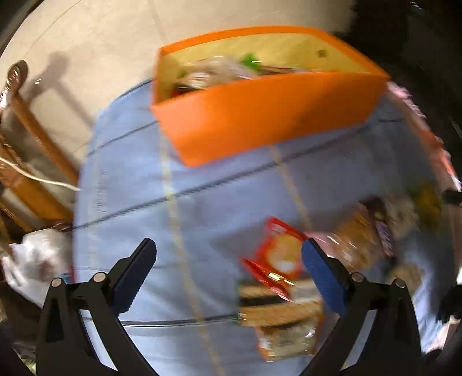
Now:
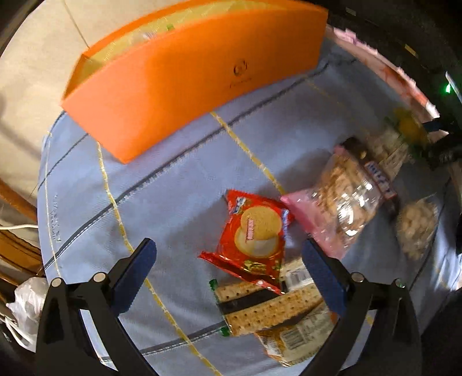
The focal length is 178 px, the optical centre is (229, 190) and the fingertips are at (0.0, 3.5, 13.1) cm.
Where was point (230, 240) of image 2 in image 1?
[262, 254]
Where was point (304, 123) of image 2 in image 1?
[342, 176]
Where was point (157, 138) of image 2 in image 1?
[222, 155]
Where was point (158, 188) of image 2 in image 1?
[212, 197]
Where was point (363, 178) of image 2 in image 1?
[372, 234]
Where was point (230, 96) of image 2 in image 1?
[288, 137]
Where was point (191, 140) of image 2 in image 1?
[249, 166]
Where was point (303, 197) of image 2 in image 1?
[322, 237]
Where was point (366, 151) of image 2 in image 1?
[382, 213]
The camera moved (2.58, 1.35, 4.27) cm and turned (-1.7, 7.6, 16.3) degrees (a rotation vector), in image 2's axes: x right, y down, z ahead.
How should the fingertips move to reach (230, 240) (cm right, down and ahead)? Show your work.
In image 1: (262, 254)
Lens distortion: too large to triangulate
Depth by eye ≈ 13.3 cm
Right of the camera = (x - centre x) × depth / focal length = (230 - 229) × 13.3 / 178 = 0.1 cm
Down from the camera = (y - centre y) × depth / focal length = (240 - 190) × 13.3 / 178 = 3.7 cm
From the fingertips = (right, down, depth) - fingertips = (0.1, 3.7, 13.3) - (0.0, 3.5, 13.1) = (0.1, 0.2, 0.2) cm
Between the fingers? yes
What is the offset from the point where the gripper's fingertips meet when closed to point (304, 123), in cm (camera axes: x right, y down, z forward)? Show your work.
In image 1: (342, 176)
Lens distortion: significant, but it mostly cancels in the depth
Corrected for the turn = (342, 176) rotated by (1.7, -7.6, -16.3) degrees = (304, 146)
Shift in y = 146 - 123 = 23 px
Pixels from centre = 146 - 190 = -44 px
Depth = (focal length × move down - pixels from centre × move ahead) / shift = (178 × 1.35 - (-44) × 4.27) / 23 = (240.3 - (-187.88)) / 23 = 428.18 / 23 = 18.6 cm
Right of the camera ≈ 8.9 cm
Down from the camera ≈ -8.0 cm
From the fingertips = (right, down, depth) - fingertips = (8.9, -8.0, 18.6) - (0.0, 3.5, 13.1) = (8.9, -11.5, 5.5) cm
Between the fingers? no
